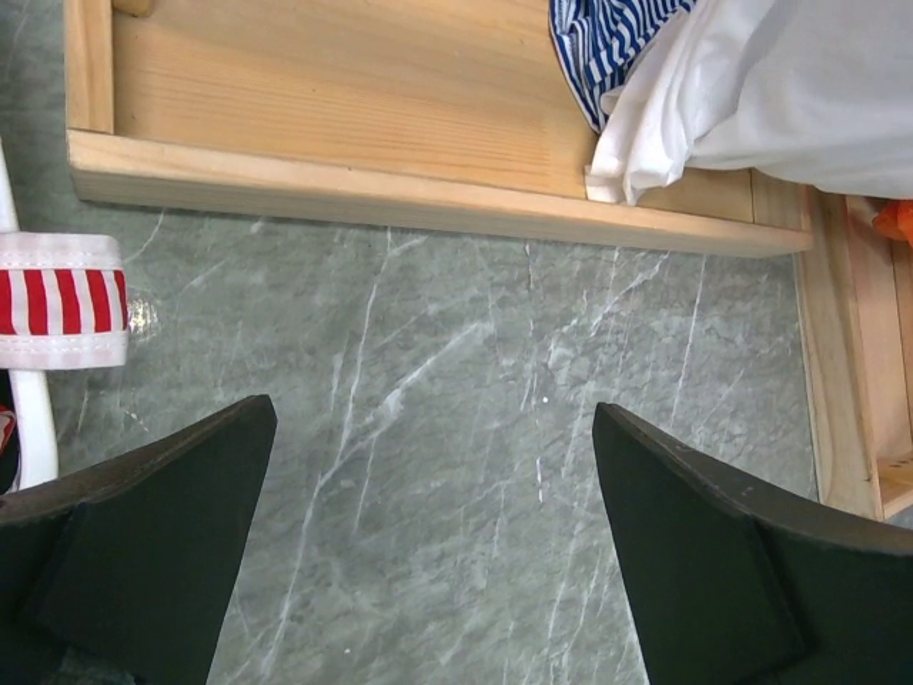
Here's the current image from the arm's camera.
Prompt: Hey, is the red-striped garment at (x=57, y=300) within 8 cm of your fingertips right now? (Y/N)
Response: N

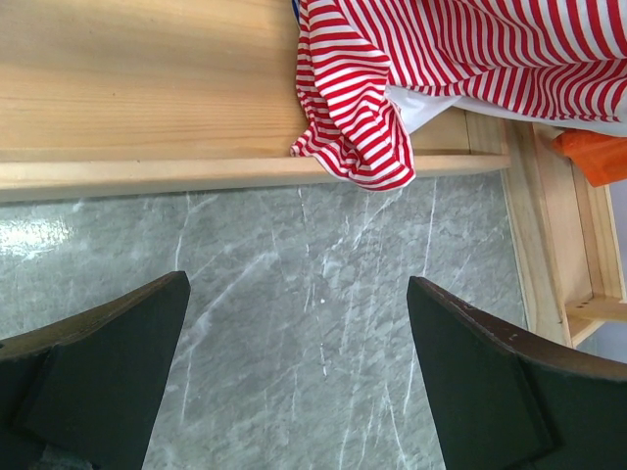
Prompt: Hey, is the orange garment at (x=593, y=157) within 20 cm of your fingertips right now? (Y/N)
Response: N

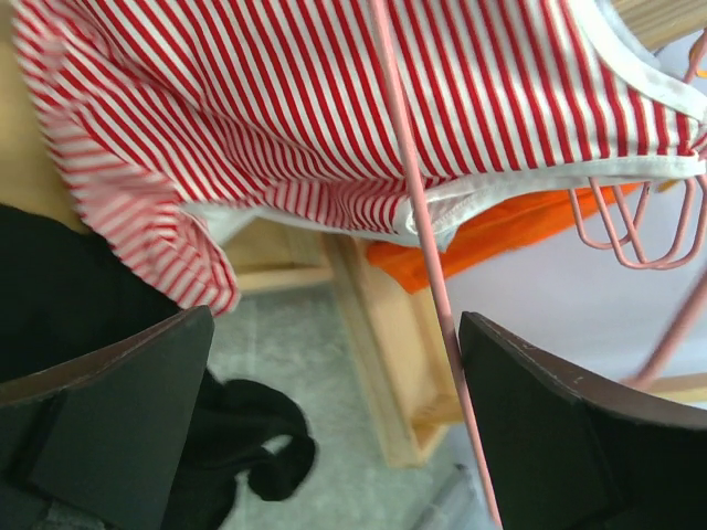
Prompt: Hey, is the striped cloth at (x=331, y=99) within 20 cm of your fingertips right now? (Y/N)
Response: Y

